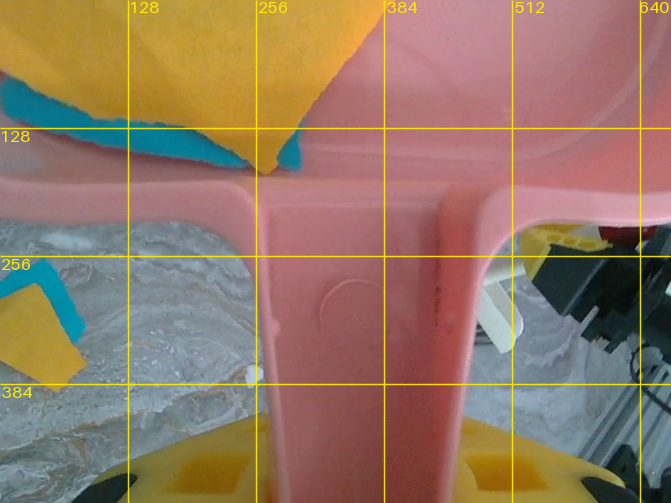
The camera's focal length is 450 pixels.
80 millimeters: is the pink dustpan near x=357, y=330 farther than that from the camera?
no
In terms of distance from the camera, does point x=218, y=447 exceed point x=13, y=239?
no
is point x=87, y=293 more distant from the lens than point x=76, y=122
yes
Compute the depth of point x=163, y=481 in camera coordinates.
61 millimeters from the camera.
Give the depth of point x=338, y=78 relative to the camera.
Estimated at 80 millimeters.
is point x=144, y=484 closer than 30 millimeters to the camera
no
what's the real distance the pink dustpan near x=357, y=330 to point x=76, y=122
About 58 millimeters apart.
